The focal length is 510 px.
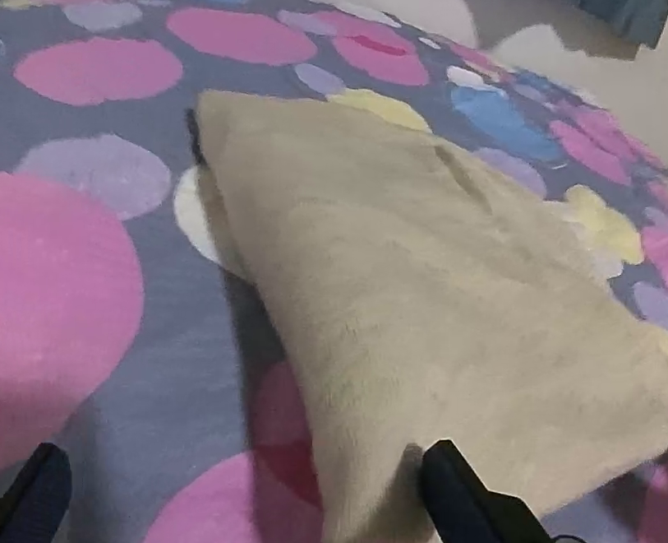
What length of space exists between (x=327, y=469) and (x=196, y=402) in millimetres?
60

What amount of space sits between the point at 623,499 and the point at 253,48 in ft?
1.463

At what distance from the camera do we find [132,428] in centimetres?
14.4

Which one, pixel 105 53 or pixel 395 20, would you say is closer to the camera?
pixel 105 53

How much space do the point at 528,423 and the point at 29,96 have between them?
0.334m

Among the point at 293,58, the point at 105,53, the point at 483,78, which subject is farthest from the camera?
the point at 483,78

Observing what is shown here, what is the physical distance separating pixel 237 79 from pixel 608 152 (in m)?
0.535

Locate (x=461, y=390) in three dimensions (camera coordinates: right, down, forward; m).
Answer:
(0.040, 0.035, 0.147)

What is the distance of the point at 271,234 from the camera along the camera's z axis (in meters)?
0.186

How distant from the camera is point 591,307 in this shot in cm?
23.1

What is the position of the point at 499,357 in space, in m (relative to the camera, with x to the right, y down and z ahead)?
(0.059, 0.029, 0.170)

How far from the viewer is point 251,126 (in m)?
0.256

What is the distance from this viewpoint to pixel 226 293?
0.671 feet

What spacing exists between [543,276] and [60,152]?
260mm

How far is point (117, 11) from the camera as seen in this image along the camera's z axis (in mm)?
427

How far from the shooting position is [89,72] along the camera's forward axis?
1.043 feet

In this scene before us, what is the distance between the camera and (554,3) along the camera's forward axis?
85.3 cm

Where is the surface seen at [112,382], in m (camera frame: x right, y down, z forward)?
(-0.073, 0.037, 0.153)

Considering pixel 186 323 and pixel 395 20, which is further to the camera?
pixel 395 20

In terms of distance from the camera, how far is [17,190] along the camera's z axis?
20.7cm

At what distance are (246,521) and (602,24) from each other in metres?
1.188

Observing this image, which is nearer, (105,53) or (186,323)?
(186,323)

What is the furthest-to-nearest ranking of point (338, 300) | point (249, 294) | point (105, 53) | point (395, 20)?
point (395, 20)
point (105, 53)
point (249, 294)
point (338, 300)
